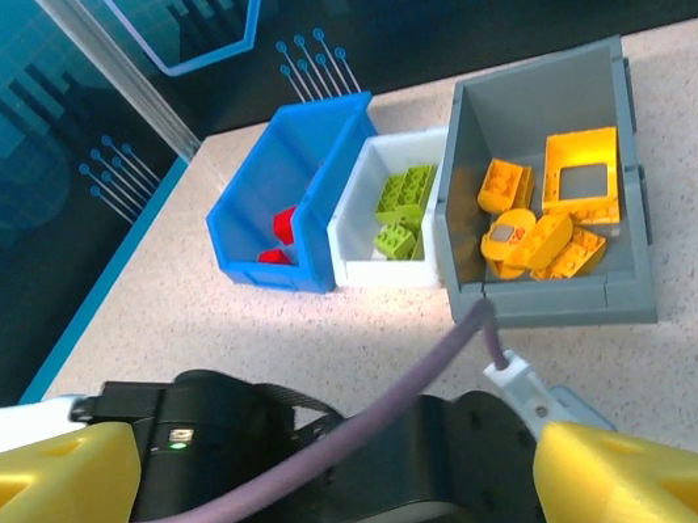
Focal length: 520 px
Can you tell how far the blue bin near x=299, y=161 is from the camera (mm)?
Around 729 mm
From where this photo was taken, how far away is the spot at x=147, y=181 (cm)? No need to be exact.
Around 100 cm
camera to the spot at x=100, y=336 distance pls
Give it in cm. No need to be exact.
Around 78 cm
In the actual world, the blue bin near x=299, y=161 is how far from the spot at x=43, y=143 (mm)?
Around 459 mm
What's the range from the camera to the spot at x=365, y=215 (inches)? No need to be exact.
Around 24 in
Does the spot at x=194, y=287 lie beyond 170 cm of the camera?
No
